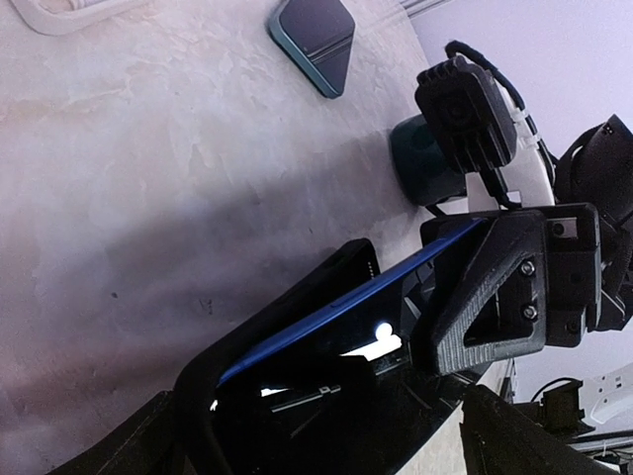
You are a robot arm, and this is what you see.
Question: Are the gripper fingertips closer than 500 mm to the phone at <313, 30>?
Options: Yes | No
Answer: Yes

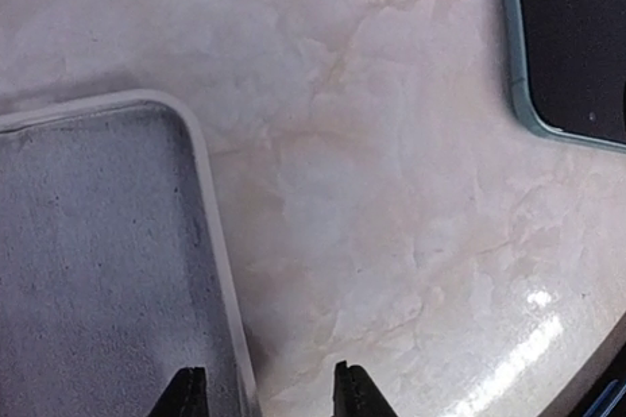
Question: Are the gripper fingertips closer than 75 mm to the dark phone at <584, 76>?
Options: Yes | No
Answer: No

